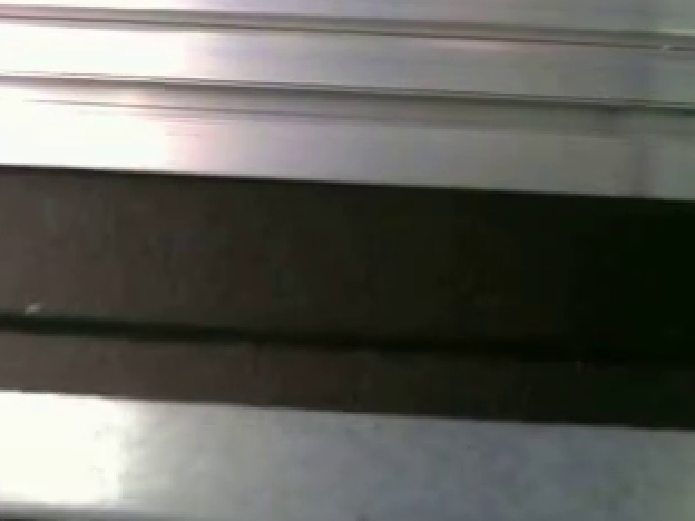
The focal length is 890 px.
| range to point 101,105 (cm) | 23.7 |
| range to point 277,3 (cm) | 22.8 |
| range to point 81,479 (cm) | 14.6 |
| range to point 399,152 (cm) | 22.9 |
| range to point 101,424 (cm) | 14.6 |
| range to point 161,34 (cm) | 23.3 |
